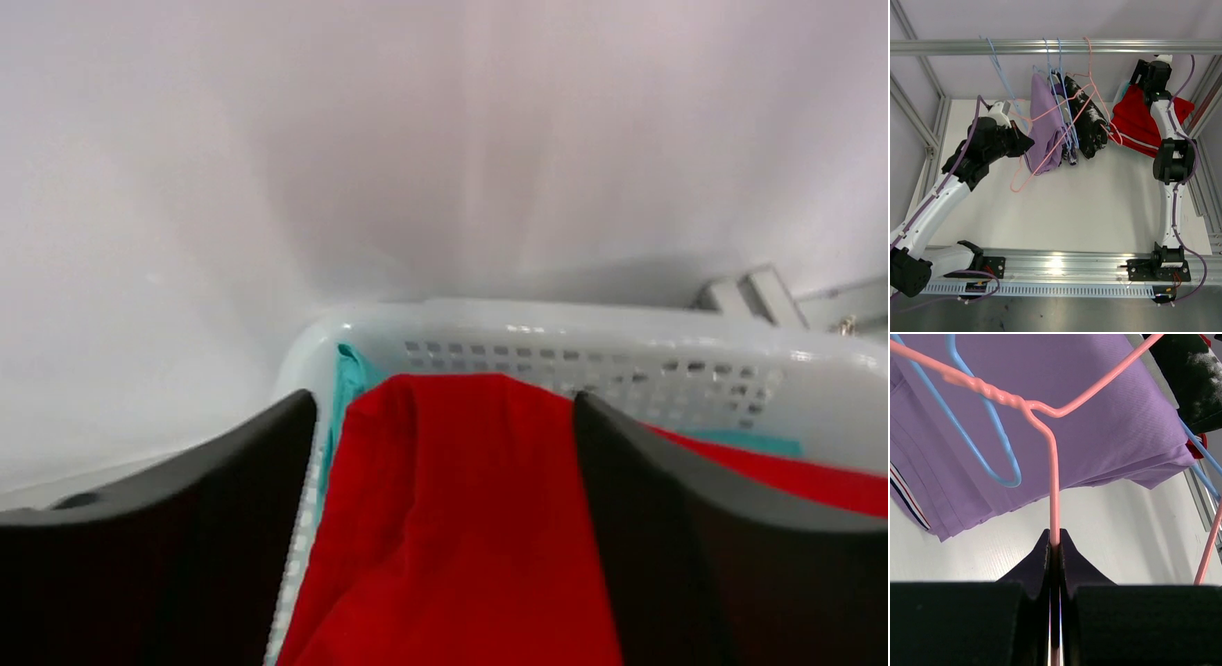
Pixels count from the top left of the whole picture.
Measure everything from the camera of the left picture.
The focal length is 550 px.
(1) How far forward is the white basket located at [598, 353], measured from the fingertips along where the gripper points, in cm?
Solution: 6.0 cm
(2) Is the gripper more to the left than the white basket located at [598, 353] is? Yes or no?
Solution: Yes
